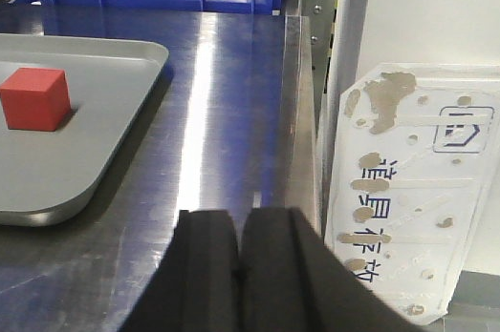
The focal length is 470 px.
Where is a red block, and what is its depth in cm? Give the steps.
Pixel: (33, 94)
Opposite edges: (34, 68), (34, 130)
Apparent span = 130 − 68 = 62 px
Physical span ≈ 4.7 cm
Depth = focal length × physical span ÷ apparent span = 470 × 4.7 ÷ 62 = 35.6 cm
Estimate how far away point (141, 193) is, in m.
0.30
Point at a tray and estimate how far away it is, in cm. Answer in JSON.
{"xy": [0, 176], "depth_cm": 30.7}
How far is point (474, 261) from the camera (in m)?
1.08
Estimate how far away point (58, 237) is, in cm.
27.1
